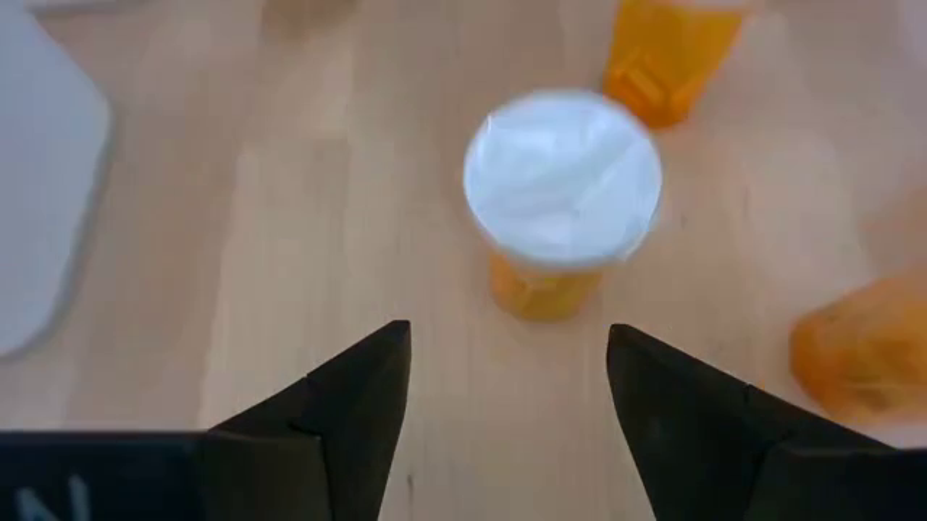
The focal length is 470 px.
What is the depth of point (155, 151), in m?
0.202
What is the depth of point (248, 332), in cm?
16.9
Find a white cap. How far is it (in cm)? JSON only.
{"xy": [561, 168], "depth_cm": 10.8}
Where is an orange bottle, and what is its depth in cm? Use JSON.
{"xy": [861, 337], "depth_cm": 12.9}
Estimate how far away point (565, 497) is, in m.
0.143
